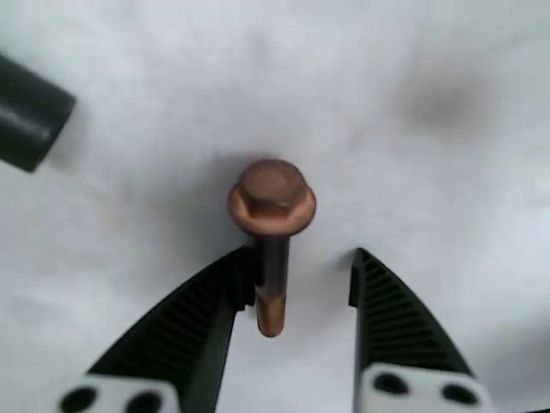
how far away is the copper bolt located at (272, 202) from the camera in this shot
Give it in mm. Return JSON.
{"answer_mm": 91}
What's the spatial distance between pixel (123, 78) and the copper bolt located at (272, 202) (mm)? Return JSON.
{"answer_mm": 50}
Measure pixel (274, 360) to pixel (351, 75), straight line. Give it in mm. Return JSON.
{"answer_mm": 149}
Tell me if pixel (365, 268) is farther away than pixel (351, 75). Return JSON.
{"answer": true}
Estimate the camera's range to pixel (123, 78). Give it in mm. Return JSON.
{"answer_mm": 100}
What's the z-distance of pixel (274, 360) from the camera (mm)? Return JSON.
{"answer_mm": 197}
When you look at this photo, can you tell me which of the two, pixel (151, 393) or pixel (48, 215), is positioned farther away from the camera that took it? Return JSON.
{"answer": "pixel (48, 215)"}
